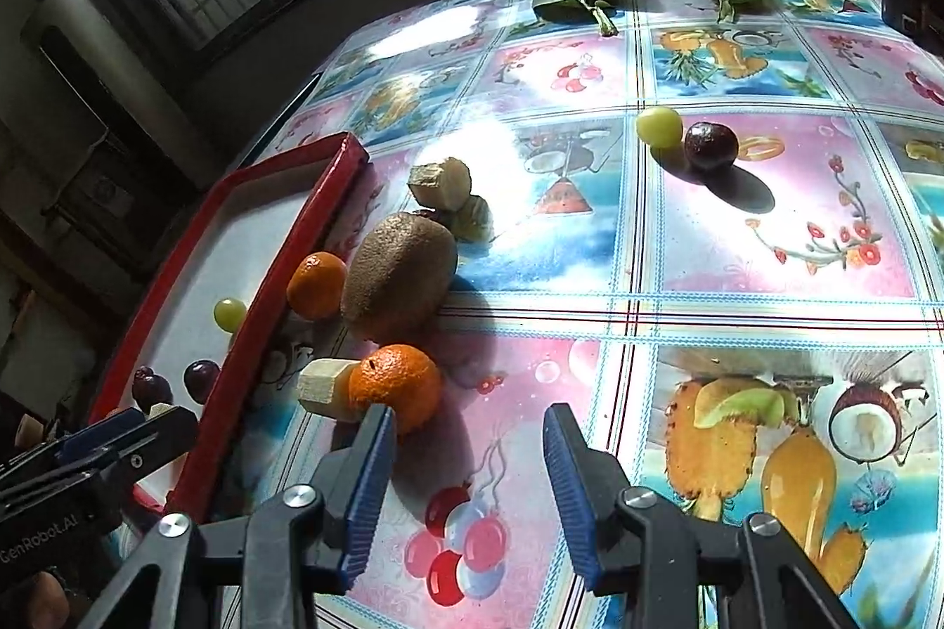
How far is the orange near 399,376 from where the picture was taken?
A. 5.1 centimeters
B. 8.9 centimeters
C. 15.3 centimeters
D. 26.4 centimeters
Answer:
C
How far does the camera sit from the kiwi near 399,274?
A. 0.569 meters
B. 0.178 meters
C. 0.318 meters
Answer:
B
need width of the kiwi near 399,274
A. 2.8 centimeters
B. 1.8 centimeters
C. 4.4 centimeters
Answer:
C
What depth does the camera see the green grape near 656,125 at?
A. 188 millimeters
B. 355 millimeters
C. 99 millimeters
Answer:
A
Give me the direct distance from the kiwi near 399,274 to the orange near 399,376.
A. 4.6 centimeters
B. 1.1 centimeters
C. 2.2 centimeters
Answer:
A
